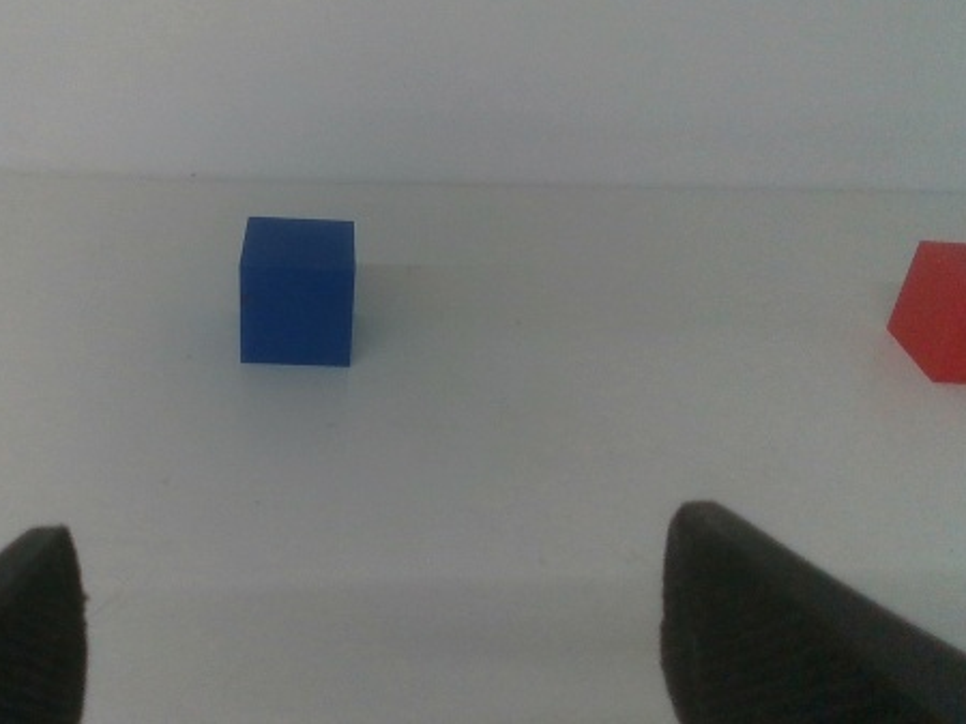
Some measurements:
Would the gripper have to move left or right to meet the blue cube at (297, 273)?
left
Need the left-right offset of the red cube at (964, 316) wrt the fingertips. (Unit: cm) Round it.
right by 27 cm
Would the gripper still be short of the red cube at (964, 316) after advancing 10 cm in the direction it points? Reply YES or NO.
YES
